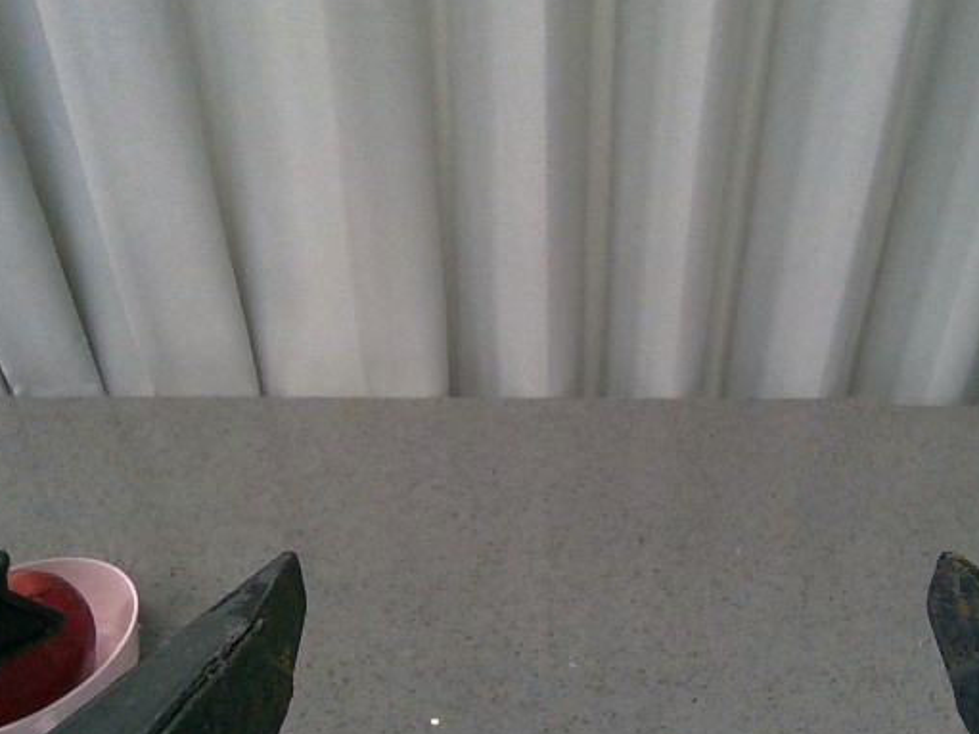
The apple sits 39.0 cm from the gripper's fingertips.
The gap between the jaw tips and the bowl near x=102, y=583 is about 44.0 cm.
